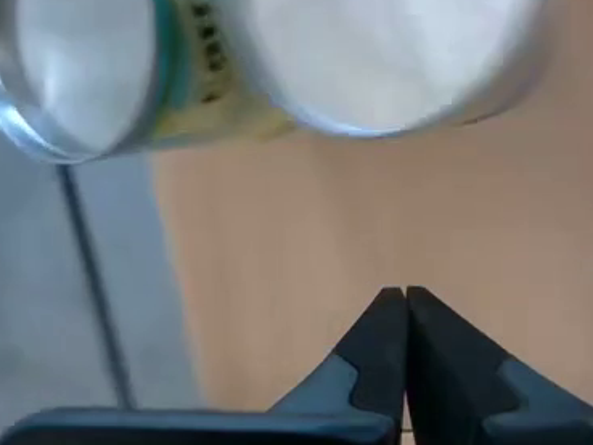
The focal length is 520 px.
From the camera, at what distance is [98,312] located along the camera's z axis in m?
1.70

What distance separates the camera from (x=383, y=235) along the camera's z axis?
0.21m

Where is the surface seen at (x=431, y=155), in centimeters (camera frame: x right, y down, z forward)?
(5.2, -2.6, 19.6)

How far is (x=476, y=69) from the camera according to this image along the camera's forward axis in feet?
0.32

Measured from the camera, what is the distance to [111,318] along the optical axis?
168.0 centimetres

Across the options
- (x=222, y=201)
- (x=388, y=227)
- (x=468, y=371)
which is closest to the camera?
(x=468, y=371)

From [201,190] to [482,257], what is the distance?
0.13 meters

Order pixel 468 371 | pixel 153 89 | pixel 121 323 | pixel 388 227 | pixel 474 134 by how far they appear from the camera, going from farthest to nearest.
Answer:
pixel 121 323 > pixel 388 227 > pixel 474 134 > pixel 153 89 > pixel 468 371

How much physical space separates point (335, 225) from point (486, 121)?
0.246 ft

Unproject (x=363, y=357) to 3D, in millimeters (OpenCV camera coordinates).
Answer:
(10, 19, 72)

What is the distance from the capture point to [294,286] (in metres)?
0.24

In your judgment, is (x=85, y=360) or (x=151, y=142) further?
(x=85, y=360)

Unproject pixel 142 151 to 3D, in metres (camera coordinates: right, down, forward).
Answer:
(-0.042, -0.020, 0.150)

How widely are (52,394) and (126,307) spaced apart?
21.64 inches

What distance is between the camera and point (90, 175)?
1.60 metres

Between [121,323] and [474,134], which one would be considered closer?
[474,134]

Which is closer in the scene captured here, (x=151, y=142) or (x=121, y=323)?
(x=151, y=142)

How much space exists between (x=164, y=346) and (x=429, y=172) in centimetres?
152.2

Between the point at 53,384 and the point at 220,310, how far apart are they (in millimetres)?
1893

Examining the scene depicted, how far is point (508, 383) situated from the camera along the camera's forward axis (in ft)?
0.21

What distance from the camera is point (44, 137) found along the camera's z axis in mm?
149

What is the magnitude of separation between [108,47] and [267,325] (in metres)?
0.15

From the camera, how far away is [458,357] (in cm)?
7.1
